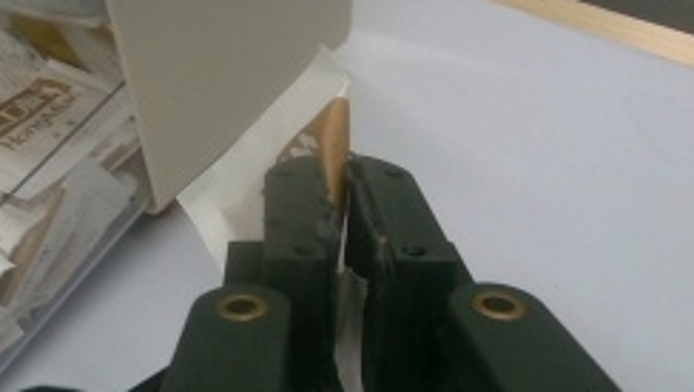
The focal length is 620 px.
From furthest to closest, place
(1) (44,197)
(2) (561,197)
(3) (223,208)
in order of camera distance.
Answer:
(2) (561,197), (1) (44,197), (3) (223,208)

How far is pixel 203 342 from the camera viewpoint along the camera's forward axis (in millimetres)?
65

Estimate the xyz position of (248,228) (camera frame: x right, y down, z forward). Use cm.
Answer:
(-1.9, 0.6, 11.7)

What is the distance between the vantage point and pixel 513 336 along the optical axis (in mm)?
69

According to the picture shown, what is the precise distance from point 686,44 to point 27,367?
16.22 inches

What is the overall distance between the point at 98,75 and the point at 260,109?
0.075 metres

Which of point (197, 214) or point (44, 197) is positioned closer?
point (197, 214)

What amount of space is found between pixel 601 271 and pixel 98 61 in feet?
0.709

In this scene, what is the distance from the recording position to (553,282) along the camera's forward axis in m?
0.252

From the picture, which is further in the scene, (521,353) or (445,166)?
(445,166)

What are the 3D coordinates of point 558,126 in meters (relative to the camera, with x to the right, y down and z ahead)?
(0.103, -0.035, 0.316)

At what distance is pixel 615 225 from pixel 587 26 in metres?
0.183

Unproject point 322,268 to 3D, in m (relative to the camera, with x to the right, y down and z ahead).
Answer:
(-0.003, 0.009, 0.081)

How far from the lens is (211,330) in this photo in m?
0.067

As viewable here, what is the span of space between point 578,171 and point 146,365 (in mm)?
206

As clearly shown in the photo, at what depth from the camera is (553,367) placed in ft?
0.212

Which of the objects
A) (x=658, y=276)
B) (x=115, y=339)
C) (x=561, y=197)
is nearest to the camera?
(x=115, y=339)

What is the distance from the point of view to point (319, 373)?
82 millimetres

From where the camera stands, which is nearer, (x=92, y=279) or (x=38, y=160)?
(x=38, y=160)

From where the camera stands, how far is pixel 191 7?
0.207 meters

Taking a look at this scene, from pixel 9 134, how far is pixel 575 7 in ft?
1.207

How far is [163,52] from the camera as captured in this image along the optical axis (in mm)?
204

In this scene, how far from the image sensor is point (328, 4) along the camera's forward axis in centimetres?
29.5
